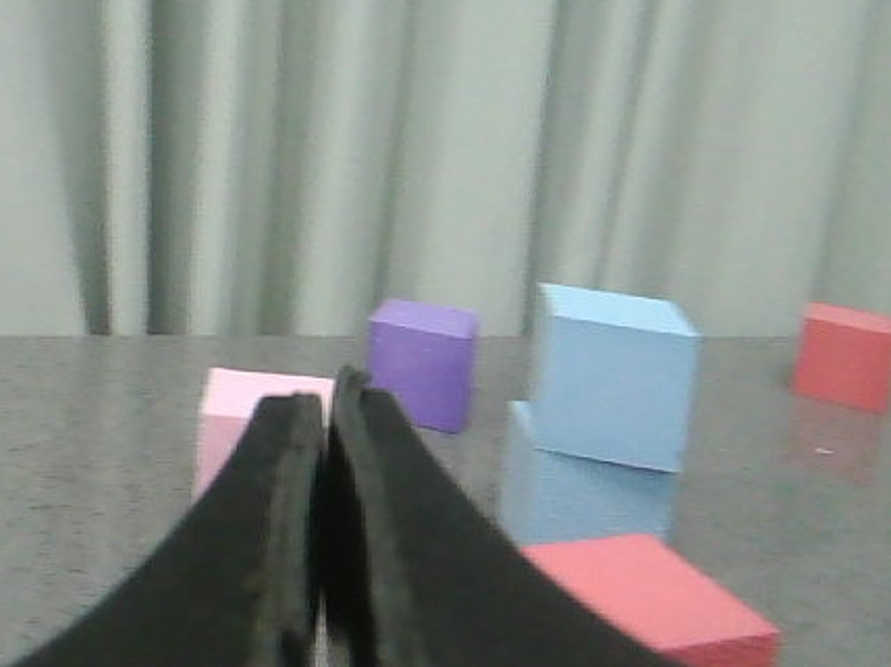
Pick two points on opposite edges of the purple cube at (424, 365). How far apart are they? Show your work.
True size ≈ 6.4 cm
Opposite edges: (367, 360), (473, 370)
Size in the image = √((473 - 367)² + (370 - 360)²) = 106 px
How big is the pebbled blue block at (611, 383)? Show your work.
True size ≈ 7.6 cm
Opposite edges: (601, 460), (623, 295)
Size in the image = √((623 - 601)² + (460 - 295)²) = 166 px
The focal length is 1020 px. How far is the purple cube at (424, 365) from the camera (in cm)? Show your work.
Depth = focal length · true size / size in the image = 1020 · 6.4 / 106 = 61.6 cm
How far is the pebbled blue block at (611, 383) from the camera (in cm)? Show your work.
Depth = focal length · true size / size in the image = 1020 · 7.6 / 166 = 46.7 cm
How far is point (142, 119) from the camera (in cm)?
70.5
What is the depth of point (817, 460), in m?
0.63
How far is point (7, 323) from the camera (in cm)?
69.6
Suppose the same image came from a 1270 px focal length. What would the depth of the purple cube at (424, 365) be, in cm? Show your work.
Depth = focal length · true size / size in the image = 1270 · 6.4 / 106 = 76.7 cm
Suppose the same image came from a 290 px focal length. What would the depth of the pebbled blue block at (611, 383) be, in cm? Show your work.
Depth = focal length · true size / size in the image = 290 · 7.6 / 166 = 13.3 cm
